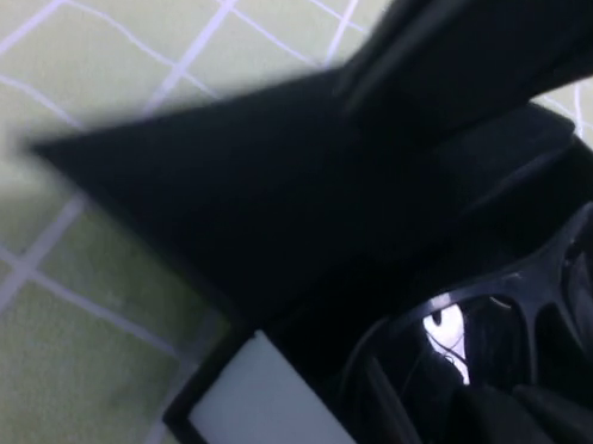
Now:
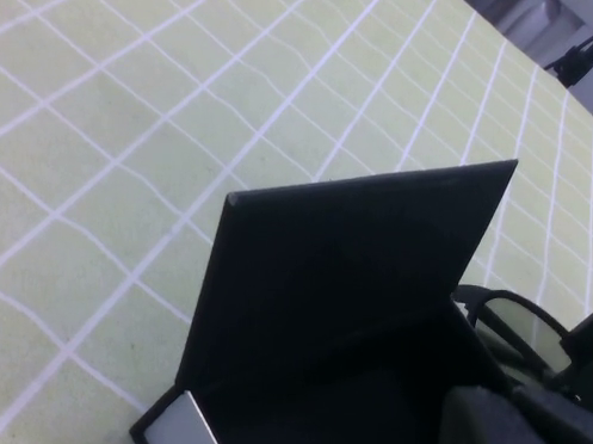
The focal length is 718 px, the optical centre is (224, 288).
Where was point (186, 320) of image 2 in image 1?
hidden
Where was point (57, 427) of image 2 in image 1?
[24, 394]
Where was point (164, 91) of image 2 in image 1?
out of view
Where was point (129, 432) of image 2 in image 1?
[149, 386]
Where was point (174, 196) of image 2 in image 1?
[158, 41]
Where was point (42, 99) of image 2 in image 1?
out of view
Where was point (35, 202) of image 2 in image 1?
out of view
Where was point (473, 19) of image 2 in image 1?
out of view
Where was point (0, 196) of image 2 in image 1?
out of view
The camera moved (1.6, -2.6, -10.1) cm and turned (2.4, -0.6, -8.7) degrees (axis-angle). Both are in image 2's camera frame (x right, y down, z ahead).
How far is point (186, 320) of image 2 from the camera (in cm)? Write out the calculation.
Match in image 1: hidden, so can't triangulate
Depth ≈ 28.7 cm
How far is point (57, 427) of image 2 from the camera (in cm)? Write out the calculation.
Match in image 1: (24, 394)
Lens distortion: small
With the camera's turn undone = (24, 394) rotated by (-2.4, 0.6, 8.7) degrees = (15, 393)
Parallax in x = 15 - 57 = -42 px
Pixels from centre = 15 - 224 = -209 px
Depth = (focal length * move right - pixels from centre * move ahead) / parallax = (718 * 1.6 - (-209) * (-10.1)) / (-42) = (1148.8 - 2110.9) / (-42) = -962.1 / (-42) = 22.9 cm
